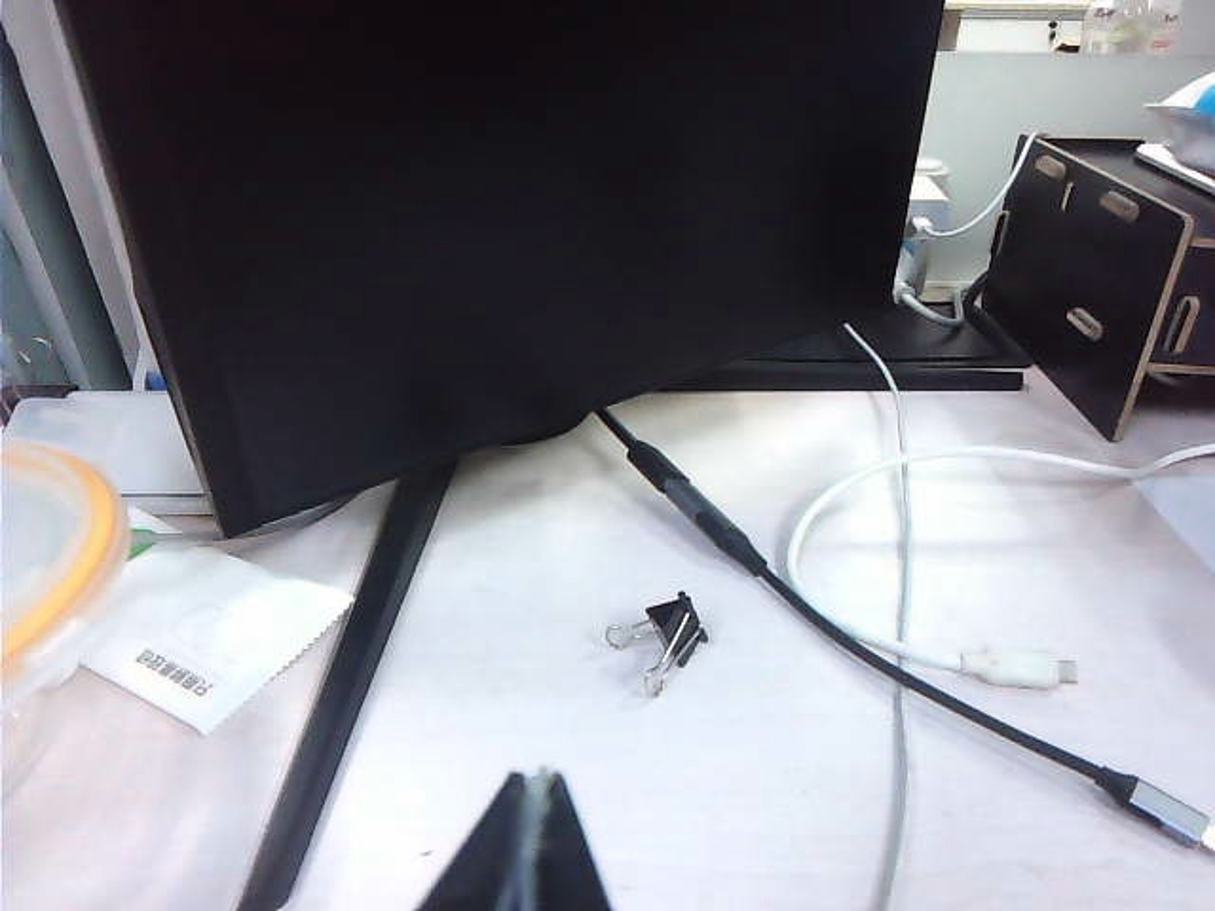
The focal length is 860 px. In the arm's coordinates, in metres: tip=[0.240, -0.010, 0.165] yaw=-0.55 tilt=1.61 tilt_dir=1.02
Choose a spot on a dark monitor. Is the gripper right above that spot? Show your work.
Dark monitor: pixel (513, 209)
Going straight down, the gripper lands: below the image
Offset right in the image ≈ -0.034 m
Offset up in the image ≈ 0.255 m
Image right, in the arm's axes = (cos(yaw), sin(yaw)) = (cos(-0.55), sin(-0.55)) = (0.853, -0.523)
Image up, in the arm's axes = (-sin(yaw), cos(yaw)) = (0.523, 0.853)
Move = offset right × image right + offset up × image up = -0.034 × (0.853, -0.523) + 0.255 × (0.523, 0.853) = (0.104, 0.235) m
Goal = tip + move = (0.240, -0.010) + (0.104, 0.235) = (0.344, 0.225) m
Distance to move = √(0.104² + 0.235²) = 0.257 m
Lined up (within 0.02 m)? 0.257 ≥ 0.02, so no
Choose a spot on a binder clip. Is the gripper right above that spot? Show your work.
Binder clip: pixel (676, 629)
Going straight down, the gripper lands: below the image
Offset right in the image ≈ 0.028 m
Offset up in the image ≈ 0.180 m
Image right, in the arm's axes = (cos(yaw), sin(yaw)) = (cos(-0.55), sin(-0.55)) = (0.853, -0.523)
Image up, in the arm's axes = (-sin(yaw), cos(yaw)) = (0.523, 0.853)
Move = offset right × image right + offset up × image up = 0.028 × (0.853, -0.523) + 0.180 × (0.523, 0.853) = (0.118, 0.139) m
Goal = tip + move = (0.240, -0.010) + (0.118, 0.139) = (0.358, 0.129) m
Distance to move = √(0.118² + 0.139²) = 0.182 m
Lined up (within 0.02 m)? 0.182 ≥ 0.02, so no
